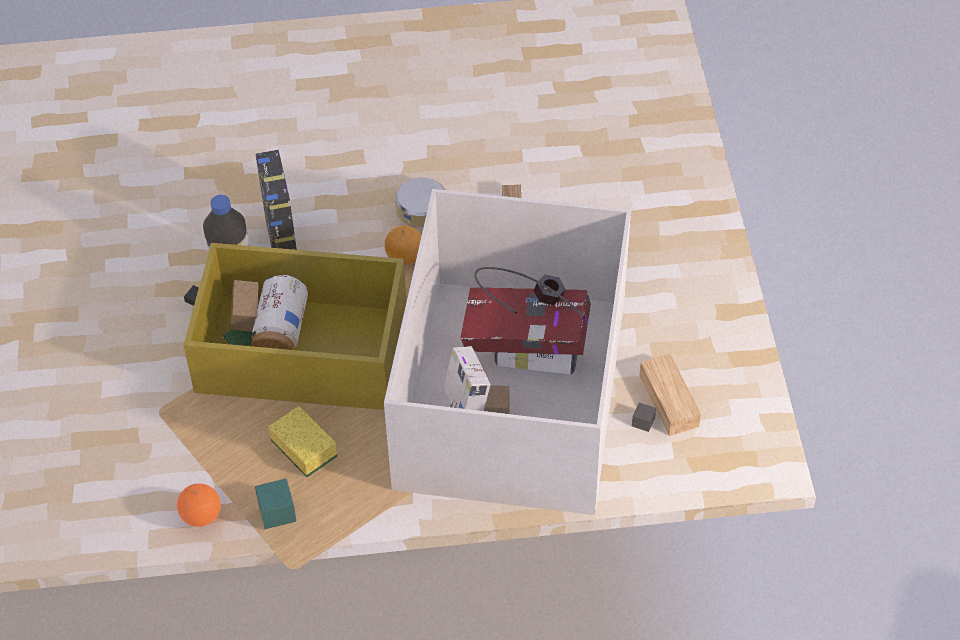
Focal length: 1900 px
open gripper how much for the jar, in cm? -> 7cm
What's the z-distance of the box at [276, 200] from the camera, in cm? -> 293cm
Now find how far the jar at [280, 313] is from the nut at [546, 294]. I need it in cm. -> 40cm
